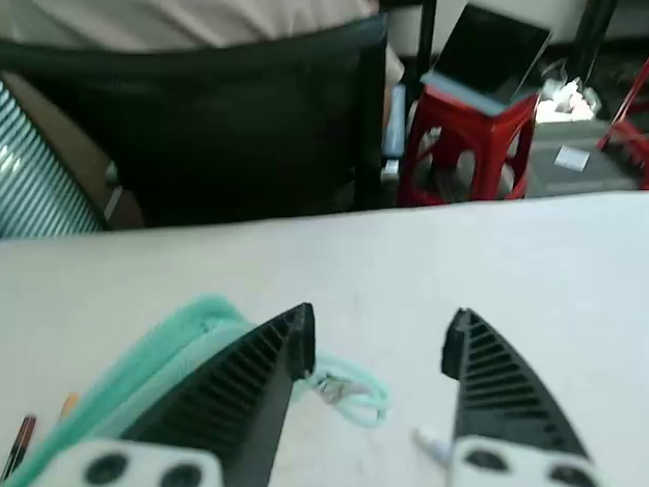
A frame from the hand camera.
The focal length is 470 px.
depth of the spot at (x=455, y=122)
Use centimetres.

Around 127.3 centimetres

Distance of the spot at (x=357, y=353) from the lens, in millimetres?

Around 409 millimetres

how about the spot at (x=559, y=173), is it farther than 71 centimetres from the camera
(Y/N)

Y

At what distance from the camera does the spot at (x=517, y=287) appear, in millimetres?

Around 443 millimetres

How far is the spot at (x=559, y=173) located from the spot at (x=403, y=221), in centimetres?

Around 139.9 centimetres

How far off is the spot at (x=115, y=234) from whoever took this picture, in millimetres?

Around 538 millimetres

